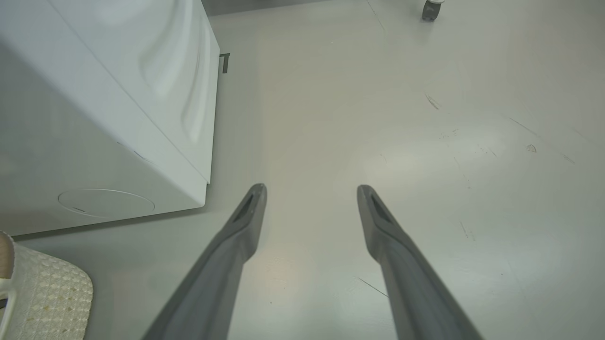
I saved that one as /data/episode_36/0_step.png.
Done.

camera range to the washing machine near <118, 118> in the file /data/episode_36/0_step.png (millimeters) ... 213
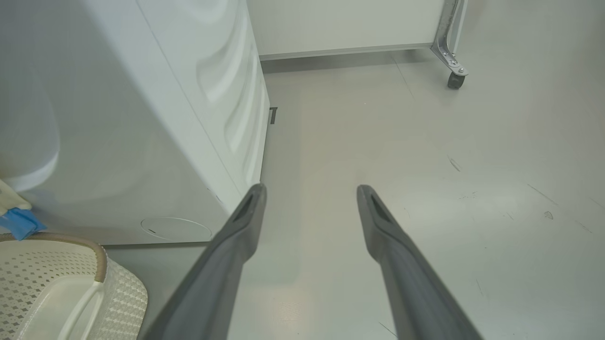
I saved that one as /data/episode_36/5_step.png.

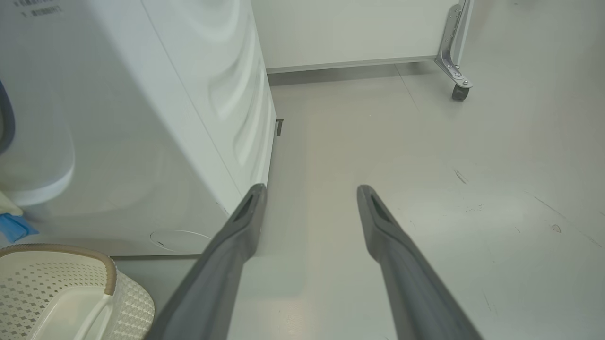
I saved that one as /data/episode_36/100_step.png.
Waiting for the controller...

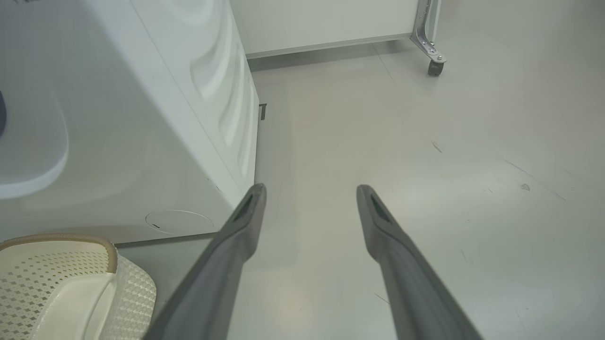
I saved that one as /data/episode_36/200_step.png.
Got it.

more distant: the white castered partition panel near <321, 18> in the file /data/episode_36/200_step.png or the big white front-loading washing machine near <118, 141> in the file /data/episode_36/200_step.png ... white castered partition panel
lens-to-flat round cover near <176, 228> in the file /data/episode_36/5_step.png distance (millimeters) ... 391
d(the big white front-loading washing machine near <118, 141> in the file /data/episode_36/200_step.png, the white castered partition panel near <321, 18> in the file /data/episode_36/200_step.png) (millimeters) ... 766
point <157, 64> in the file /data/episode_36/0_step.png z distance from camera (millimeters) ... 288
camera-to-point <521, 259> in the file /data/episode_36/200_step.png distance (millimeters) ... 401
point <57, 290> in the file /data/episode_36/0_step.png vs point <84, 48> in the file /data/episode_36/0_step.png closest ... point <84, 48> in the file /data/episode_36/0_step.png
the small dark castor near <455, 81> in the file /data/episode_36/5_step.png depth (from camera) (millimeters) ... 739
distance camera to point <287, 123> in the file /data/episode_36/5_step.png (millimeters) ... 697
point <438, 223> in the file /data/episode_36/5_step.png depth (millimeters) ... 462
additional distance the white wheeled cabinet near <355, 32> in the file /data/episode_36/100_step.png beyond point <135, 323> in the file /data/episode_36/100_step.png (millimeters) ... 418
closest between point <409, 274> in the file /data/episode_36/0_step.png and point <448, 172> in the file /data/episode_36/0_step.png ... point <409, 274> in the file /data/episode_36/0_step.png
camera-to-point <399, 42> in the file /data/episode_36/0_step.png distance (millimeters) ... 619
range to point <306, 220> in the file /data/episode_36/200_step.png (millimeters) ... 497
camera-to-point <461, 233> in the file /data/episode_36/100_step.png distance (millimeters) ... 460
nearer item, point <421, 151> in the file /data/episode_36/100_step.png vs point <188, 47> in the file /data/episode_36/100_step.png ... point <188, 47> in the file /data/episode_36/100_step.png
